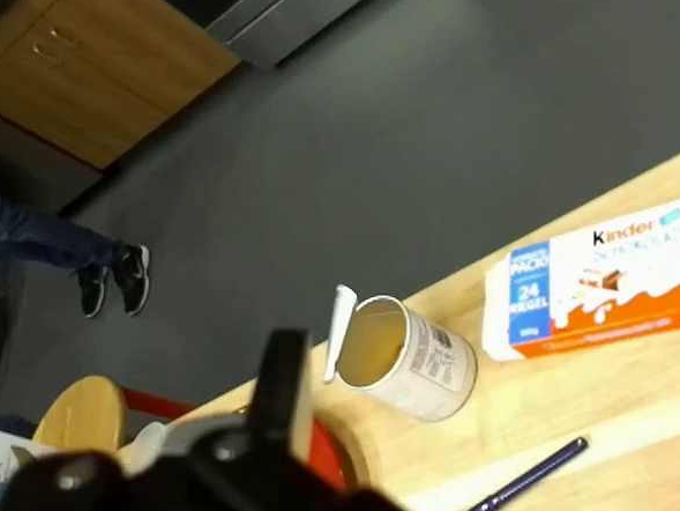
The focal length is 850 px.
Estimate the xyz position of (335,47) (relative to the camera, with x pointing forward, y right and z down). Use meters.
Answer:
(3.356, -0.015, -0.816)

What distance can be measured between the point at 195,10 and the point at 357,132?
33.56 inches

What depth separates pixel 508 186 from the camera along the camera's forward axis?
7.724ft

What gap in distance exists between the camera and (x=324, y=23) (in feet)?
11.097

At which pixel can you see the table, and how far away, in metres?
[643,480], 0.556 metres

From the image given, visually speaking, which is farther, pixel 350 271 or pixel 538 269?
pixel 350 271

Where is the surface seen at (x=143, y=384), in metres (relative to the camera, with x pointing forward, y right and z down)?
(3.353, -0.763, 0.505)

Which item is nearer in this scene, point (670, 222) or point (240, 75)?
point (670, 222)

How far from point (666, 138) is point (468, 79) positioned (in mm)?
808

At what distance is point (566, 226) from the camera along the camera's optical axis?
2.276ft

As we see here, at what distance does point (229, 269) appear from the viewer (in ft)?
10.624

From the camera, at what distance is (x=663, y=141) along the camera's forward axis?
2.035 metres

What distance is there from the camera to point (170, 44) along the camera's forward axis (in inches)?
140.90

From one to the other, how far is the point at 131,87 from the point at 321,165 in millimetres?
1196

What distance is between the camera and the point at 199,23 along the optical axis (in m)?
3.389

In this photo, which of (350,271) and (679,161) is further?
(350,271)

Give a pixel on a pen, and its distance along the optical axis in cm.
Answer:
(515, 489), 61.8 cm

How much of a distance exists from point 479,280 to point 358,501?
659 millimetres

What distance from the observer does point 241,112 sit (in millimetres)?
3706

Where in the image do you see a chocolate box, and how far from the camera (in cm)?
[678, 265], 57.3 cm
